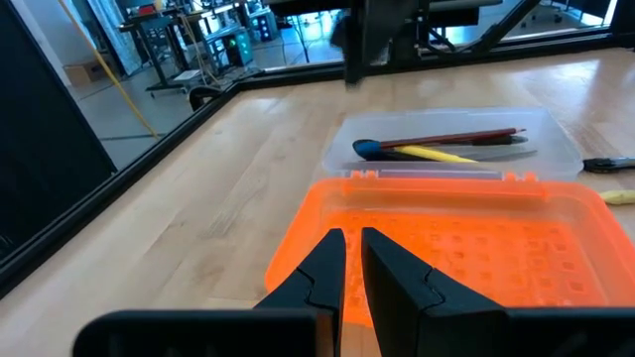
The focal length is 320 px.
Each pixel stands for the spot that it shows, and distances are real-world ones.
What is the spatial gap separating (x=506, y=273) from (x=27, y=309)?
398mm

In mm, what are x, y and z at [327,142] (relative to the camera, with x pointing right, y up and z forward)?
(11, 54, 440)

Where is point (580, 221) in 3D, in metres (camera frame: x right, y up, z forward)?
(0.184, -0.028, 0.225)

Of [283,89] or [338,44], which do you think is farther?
[283,89]

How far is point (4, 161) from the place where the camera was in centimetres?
165.9

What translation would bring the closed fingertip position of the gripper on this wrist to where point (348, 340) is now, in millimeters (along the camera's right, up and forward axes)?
(8, -82, 93)

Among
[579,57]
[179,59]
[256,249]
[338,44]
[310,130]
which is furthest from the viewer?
[179,59]

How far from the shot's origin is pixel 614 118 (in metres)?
0.361

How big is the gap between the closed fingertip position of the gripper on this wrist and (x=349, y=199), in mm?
185

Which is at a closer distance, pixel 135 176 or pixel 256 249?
pixel 256 249

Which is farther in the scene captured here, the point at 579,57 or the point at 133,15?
the point at 133,15

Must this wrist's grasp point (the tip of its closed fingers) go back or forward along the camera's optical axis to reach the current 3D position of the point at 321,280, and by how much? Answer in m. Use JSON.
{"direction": "back", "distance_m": 0.041}

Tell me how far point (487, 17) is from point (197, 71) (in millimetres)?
3602

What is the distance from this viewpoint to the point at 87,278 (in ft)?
0.991

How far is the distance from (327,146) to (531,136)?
238 millimetres

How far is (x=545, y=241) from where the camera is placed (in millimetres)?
234

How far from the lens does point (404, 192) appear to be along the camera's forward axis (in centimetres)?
27.3

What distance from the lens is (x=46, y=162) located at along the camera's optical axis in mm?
1865

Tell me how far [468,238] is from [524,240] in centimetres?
3.8

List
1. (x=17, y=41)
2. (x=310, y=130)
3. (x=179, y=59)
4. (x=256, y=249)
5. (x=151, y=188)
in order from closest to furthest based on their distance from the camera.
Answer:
(x=256, y=249) → (x=151, y=188) → (x=310, y=130) → (x=17, y=41) → (x=179, y=59)

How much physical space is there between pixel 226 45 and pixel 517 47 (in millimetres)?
3857

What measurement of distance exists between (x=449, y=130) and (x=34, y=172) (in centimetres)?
226.5

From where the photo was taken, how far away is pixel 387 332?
0.079m

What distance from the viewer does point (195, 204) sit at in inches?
14.58

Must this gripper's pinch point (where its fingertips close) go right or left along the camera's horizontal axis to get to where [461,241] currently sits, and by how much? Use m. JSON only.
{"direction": "right", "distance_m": 0.100}

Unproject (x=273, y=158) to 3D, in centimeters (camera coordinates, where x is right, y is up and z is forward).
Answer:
(-6.2, 3.1, 42.9)

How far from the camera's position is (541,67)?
0.525 m
